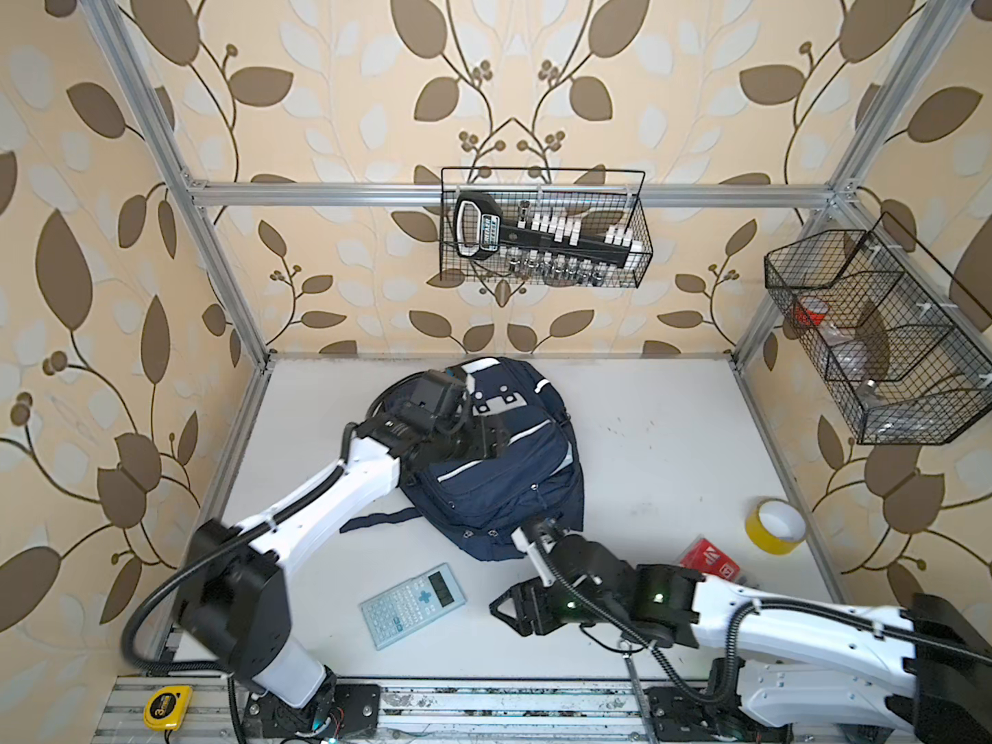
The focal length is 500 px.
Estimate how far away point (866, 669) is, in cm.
44.4
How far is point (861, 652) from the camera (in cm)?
44.4
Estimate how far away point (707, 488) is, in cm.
99.7
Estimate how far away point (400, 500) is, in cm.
96.3
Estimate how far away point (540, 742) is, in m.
0.73
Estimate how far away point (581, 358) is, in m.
1.24
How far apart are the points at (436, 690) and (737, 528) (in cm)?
61.0
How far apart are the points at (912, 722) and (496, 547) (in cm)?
54.0
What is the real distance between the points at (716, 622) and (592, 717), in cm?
35.2
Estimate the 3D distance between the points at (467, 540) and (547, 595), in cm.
22.2
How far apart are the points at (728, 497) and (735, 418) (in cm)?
22.4
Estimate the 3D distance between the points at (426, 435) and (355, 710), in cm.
44.6
